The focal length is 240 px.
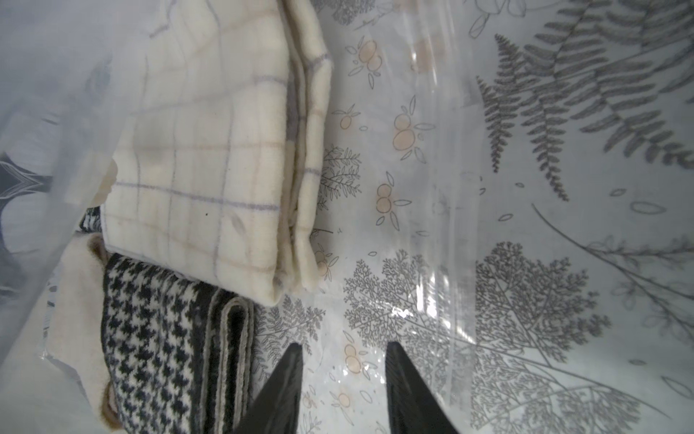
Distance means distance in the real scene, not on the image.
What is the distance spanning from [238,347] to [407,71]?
214mm

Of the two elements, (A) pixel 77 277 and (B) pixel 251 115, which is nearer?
(B) pixel 251 115

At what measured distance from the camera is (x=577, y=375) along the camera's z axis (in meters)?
0.098

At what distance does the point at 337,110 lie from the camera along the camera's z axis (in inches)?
6.47

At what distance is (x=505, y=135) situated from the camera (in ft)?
0.371

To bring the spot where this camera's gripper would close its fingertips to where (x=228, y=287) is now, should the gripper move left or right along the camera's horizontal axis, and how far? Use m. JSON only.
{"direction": "left", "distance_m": 0.071}

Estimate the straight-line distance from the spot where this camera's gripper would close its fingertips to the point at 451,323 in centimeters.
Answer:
6.1

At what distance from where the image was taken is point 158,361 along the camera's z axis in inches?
8.44

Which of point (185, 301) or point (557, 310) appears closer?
point (557, 310)

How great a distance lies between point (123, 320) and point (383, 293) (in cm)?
26.6

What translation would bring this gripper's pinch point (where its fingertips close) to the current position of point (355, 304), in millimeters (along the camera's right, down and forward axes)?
(7, 1, 59)

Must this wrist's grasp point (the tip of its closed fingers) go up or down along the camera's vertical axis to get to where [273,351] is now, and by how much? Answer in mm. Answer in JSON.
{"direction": "down", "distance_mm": 49}

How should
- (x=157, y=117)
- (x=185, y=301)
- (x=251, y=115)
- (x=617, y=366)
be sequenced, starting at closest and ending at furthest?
(x=617, y=366)
(x=251, y=115)
(x=185, y=301)
(x=157, y=117)

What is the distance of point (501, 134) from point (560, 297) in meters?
0.071

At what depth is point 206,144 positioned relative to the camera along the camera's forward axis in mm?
160

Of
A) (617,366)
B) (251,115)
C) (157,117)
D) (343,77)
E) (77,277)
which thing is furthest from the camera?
(77,277)

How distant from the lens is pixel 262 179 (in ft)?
0.428

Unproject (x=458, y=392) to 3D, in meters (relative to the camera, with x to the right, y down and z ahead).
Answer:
(0.057, 0.082, 0.121)

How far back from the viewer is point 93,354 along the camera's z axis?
1.010 feet

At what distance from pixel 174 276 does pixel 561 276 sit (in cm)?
26.0

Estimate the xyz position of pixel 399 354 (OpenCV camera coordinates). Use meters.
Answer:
(0.019, 0.044, 0.084)

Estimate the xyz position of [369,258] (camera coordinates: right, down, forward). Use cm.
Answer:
(1.6, 2.4, 14.9)

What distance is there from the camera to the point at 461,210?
12.2 cm

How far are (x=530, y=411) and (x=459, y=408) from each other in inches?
1.18

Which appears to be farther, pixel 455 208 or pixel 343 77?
pixel 343 77

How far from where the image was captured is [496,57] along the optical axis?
11.6cm

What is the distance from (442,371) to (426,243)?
0.062 m
